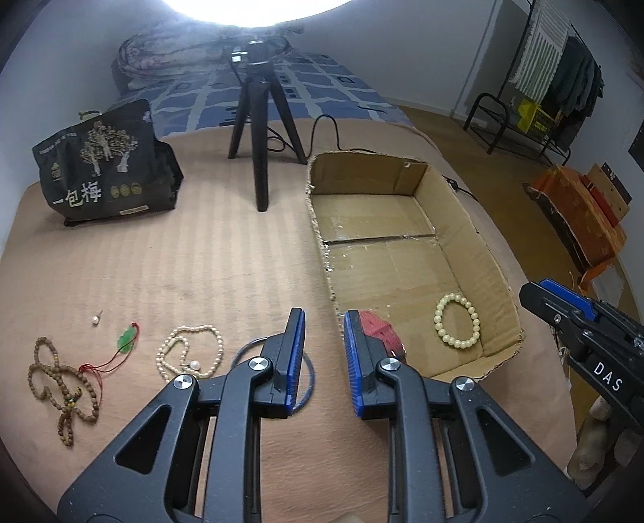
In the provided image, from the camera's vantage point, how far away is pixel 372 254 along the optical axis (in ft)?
0.88

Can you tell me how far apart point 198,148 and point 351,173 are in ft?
0.88

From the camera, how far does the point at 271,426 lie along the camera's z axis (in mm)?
162

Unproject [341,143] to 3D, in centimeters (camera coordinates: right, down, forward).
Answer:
(3.4, -19.7, 41.0)

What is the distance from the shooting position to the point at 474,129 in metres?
1.50

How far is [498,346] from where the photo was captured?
0.628 feet

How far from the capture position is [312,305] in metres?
0.23

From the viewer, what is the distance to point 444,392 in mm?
64

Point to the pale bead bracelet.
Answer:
(458,326)

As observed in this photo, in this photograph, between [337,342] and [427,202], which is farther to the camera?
[427,202]

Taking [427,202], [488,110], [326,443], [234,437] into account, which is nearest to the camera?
[234,437]

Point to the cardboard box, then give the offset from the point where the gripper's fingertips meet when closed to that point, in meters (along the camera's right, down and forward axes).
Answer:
(476, 239), offset (0.170, -0.051, 0.106)

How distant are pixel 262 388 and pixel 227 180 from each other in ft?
1.03

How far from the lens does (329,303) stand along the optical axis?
0.23 meters

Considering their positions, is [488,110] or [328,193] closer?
[328,193]

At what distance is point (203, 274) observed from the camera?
0.23 meters

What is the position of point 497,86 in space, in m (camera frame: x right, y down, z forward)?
(1.504, -1.444, 1.355)

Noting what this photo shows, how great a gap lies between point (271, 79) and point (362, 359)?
0.29m

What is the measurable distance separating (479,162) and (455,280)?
138.0 cm
